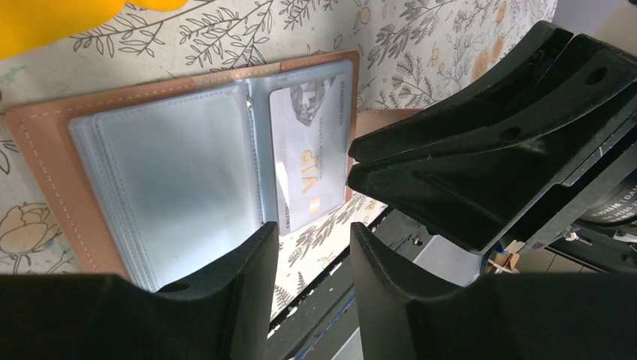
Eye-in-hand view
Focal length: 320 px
Prompt: Suppose someone pokes the yellow cloth at <38, 22> so it slides right in the picture; does it go toward the centre or away from the centre of the frame?
Response: Toward the centre.

Prompt: Say someone nudges the yellow cloth at <38, 22> straight away from the middle of the picture. Would it slide left or right?
Response: Left.

